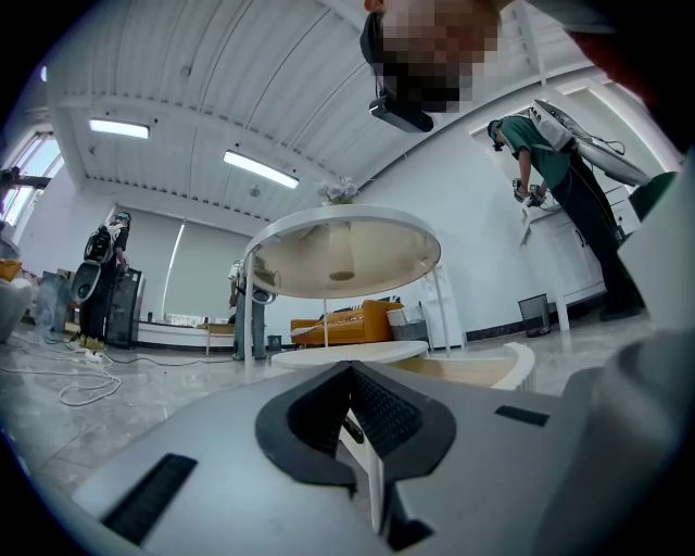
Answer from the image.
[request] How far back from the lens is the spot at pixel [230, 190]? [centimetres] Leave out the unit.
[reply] 252.7
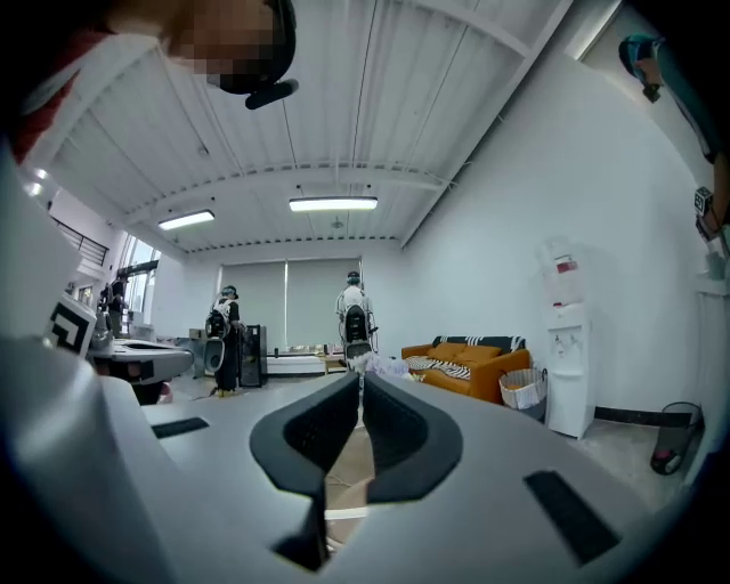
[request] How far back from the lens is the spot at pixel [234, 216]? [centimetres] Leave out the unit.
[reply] 242.5
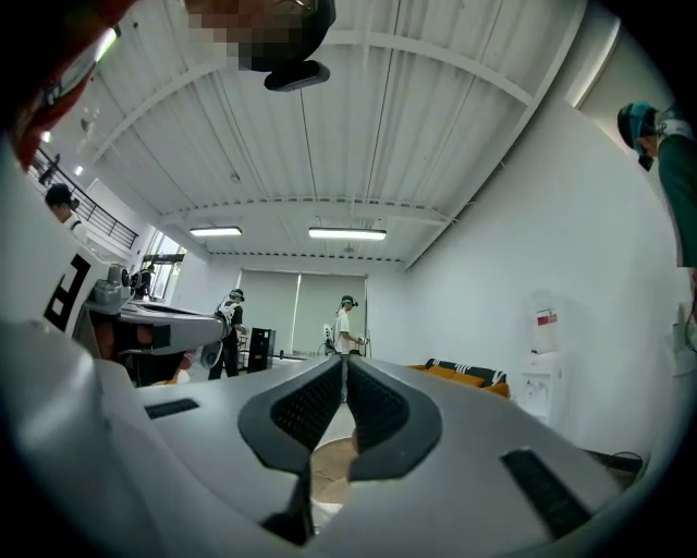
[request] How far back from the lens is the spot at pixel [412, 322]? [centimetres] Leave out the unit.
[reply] 345.4
